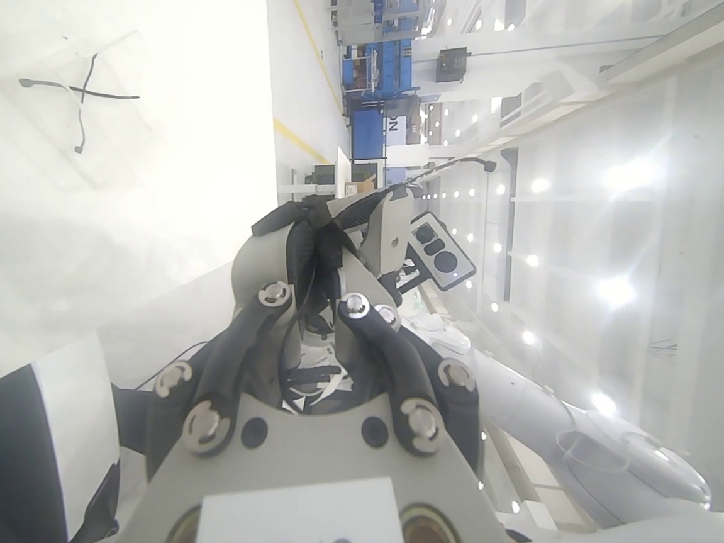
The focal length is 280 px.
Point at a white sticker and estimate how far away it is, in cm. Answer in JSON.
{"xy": [345, 524], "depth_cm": 4.8}
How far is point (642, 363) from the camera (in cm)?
334.3
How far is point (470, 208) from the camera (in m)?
6.208
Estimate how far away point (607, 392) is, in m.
3.632
